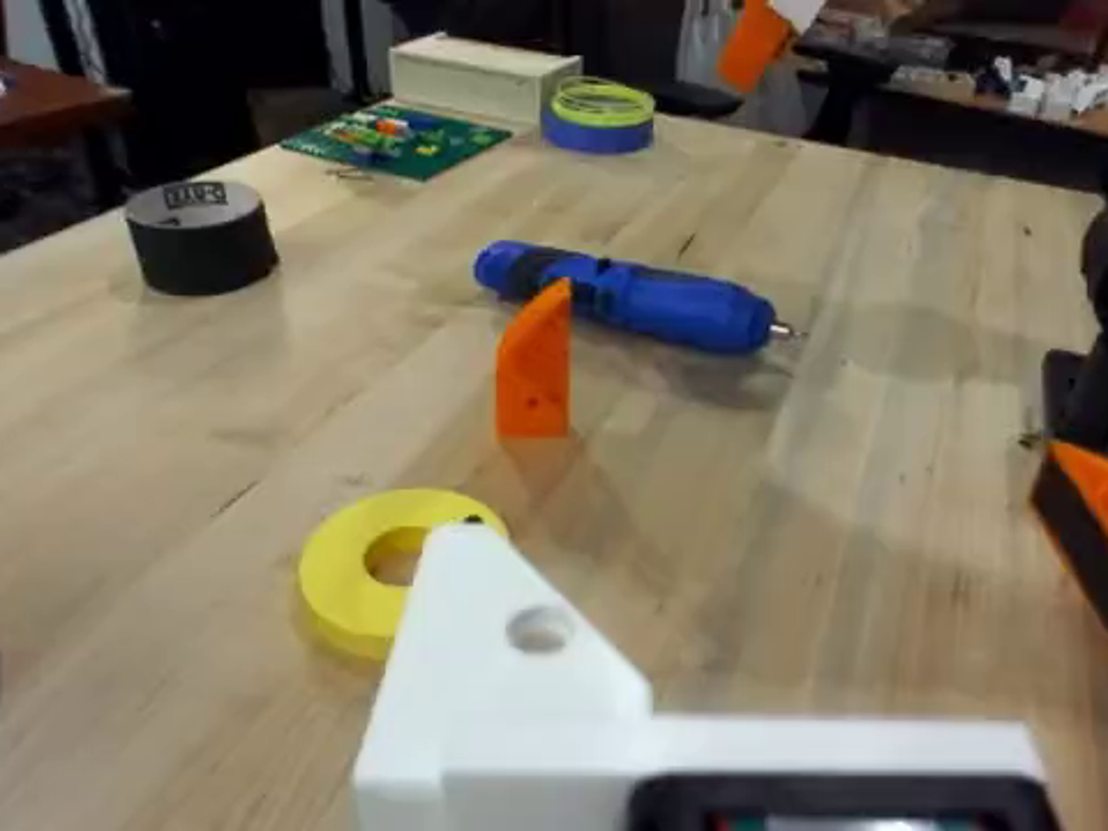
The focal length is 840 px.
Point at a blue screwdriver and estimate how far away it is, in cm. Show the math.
Position in the image: (691, 310)
Edge pixels: (479, 257), (793, 335)
Size in pixels = sqrt((793 - 479)**2 + (335 - 257)**2) = 324 px
Real size ~ 21.8 cm
Distance from the camera = focal length * real size / size in pixels = 840 * 21.8 / 324 = 56.5 cm
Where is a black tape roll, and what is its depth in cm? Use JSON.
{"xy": [199, 220], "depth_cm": 55.4}
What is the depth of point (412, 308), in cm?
57.2
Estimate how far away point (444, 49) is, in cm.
93.5
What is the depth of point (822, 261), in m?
0.69
